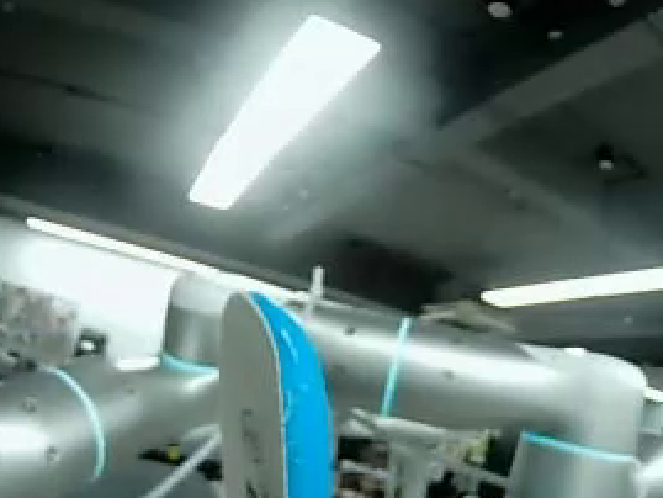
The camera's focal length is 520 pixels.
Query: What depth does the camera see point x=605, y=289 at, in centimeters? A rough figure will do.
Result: Looks like 355 cm.
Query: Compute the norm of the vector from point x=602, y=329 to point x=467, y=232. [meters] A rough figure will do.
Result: I'd say 2.31 m.
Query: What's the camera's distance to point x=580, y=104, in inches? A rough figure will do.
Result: Looks like 98 in.
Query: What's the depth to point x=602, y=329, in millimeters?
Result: Approximately 5114 mm.
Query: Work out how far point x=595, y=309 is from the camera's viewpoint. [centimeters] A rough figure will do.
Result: Its depth is about 479 cm.
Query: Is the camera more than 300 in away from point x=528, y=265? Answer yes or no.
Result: No.
